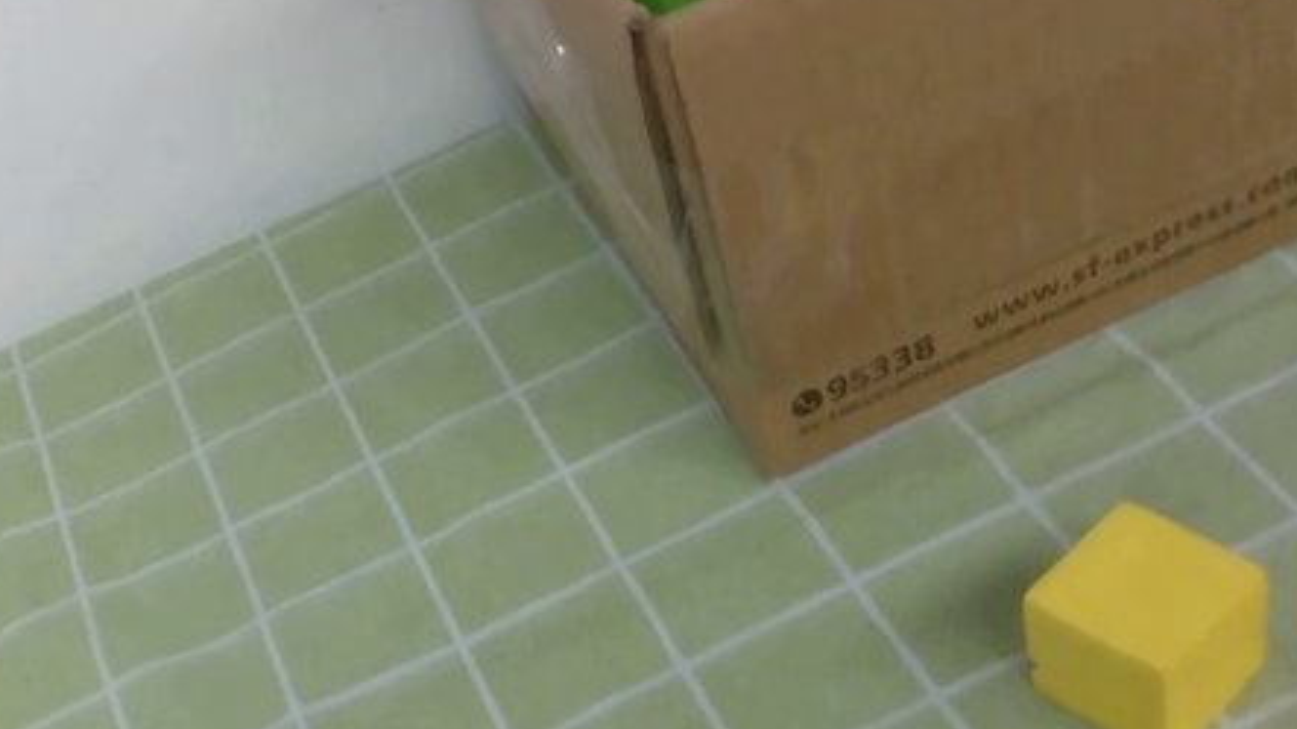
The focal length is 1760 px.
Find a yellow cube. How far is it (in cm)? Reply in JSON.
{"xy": [1146, 627], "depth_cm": 38.4}
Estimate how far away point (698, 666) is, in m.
0.458
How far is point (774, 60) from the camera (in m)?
0.381
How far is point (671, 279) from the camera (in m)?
0.472
